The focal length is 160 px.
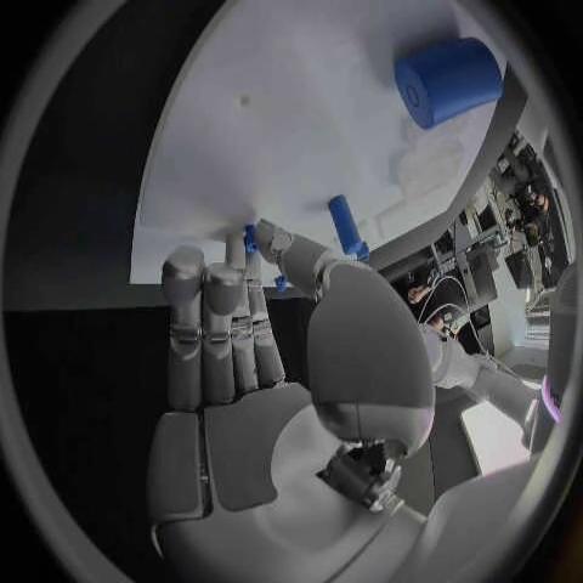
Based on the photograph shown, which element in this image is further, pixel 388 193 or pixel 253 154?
pixel 388 193

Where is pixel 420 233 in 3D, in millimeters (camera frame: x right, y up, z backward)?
(362, 123, -343)

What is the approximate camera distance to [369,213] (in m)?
0.179

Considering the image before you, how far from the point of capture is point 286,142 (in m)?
0.077

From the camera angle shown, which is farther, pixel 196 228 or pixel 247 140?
pixel 196 228

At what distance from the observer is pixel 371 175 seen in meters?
0.120

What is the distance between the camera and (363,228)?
21.3 centimetres

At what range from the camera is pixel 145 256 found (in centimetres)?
11.1

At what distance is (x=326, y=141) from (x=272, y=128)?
37 mm

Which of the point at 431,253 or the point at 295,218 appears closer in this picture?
the point at 295,218

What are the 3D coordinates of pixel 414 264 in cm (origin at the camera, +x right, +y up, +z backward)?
(107.0, 17.6, -111.3)

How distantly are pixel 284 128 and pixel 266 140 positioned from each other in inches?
0.43

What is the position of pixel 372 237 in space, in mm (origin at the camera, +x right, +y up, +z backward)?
(144, 72, -248)

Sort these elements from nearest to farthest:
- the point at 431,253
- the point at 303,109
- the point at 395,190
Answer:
the point at 303,109 → the point at 395,190 → the point at 431,253

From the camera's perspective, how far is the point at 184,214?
9.3 cm

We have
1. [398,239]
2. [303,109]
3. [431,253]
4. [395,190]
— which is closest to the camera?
[303,109]

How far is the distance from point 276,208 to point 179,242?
0.281ft

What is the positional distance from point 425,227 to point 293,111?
42.1cm

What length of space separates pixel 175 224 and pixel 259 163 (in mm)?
69

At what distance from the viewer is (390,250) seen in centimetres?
40.8

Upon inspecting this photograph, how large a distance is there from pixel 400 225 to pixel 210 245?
0.288 meters

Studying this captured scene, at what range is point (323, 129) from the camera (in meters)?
0.075

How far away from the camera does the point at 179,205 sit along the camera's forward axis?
0.085 metres
